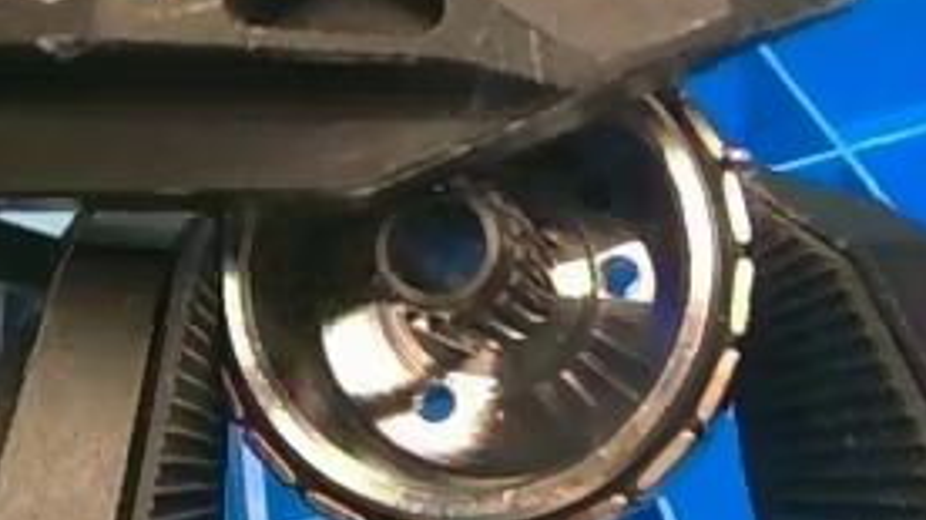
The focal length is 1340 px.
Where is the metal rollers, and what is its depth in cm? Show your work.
Position in the image: (484, 327)
Edge pixels: (249, 425), (752, 281)
Size in the image = √((752 − 249)² + (425 − 281)²) = 523 px
Physical size ≈ 3.2 cm
Depth = focal length × physical size / size in the image = 1340 × 3.2 / 523 = 8.2 cm
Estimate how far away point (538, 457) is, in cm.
8.2
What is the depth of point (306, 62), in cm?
7.4
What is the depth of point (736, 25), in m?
0.078
